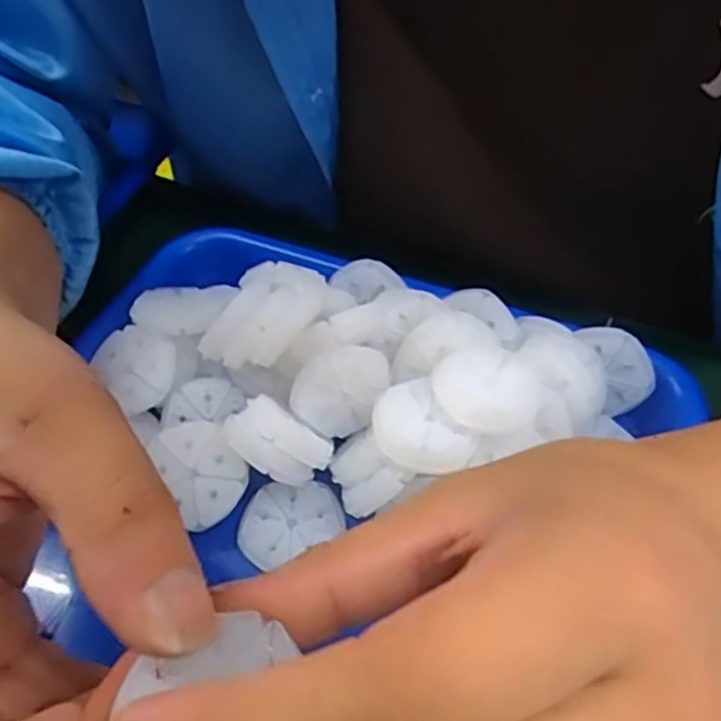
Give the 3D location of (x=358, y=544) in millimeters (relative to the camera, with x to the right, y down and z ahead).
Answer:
(0, 42, 161)

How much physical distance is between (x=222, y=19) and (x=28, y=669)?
237 mm

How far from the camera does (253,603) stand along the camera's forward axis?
15.5cm

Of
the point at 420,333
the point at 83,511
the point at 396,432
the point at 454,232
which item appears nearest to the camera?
the point at 83,511

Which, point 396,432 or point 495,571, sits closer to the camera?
point 495,571

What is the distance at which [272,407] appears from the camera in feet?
0.873

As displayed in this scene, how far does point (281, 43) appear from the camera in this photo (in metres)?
0.260

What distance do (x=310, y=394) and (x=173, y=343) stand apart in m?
0.068

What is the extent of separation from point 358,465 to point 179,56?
0.598ft

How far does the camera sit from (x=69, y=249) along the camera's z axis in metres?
0.293

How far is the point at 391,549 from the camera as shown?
158 millimetres

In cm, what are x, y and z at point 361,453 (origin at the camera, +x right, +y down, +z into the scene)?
(0.0, 3.4, 25.6)

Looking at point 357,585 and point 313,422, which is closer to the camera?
point 357,585

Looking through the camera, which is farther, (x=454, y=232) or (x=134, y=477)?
(x=454, y=232)

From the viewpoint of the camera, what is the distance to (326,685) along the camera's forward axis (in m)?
0.107

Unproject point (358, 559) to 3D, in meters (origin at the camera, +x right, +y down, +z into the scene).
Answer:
(0.000, 0.045, 0.158)

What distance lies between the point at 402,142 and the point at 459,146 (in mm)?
24

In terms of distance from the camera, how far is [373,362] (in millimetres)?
262

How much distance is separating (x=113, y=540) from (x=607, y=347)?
20.7 cm

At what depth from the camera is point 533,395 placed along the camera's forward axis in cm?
24.7

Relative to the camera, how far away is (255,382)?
28.3cm

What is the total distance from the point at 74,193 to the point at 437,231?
0.516 ft

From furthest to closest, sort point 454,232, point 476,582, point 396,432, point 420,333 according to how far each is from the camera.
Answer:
point 454,232
point 420,333
point 396,432
point 476,582
